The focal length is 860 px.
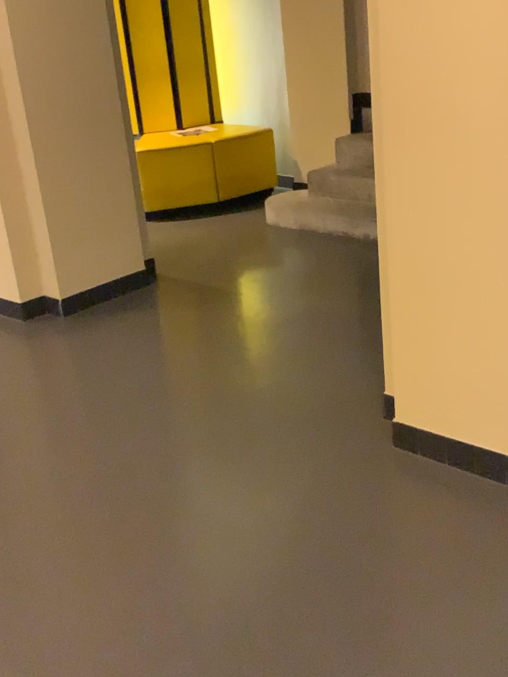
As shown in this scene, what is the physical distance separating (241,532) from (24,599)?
58 centimetres

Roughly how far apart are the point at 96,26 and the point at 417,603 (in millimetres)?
3032

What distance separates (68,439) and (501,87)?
1836 millimetres

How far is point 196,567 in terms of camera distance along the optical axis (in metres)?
2.27

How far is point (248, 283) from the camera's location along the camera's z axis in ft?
14.4

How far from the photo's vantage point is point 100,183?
13.7 ft

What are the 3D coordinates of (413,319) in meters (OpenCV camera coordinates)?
(0.47, -0.06, 2.48)

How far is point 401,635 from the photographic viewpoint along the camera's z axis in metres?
1.96

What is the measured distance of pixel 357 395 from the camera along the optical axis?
308 cm

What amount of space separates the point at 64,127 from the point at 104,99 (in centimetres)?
24

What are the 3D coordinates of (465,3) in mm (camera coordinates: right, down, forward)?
(521, -829, 2048)

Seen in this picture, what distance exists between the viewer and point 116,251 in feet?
14.3

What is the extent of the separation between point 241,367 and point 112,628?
4.83 ft

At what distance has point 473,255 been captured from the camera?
2291 mm

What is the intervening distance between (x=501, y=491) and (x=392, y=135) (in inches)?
41.7

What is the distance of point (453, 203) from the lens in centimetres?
228

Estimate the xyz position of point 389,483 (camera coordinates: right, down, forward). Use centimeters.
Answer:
(40, 43, 254)

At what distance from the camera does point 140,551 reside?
2359 millimetres
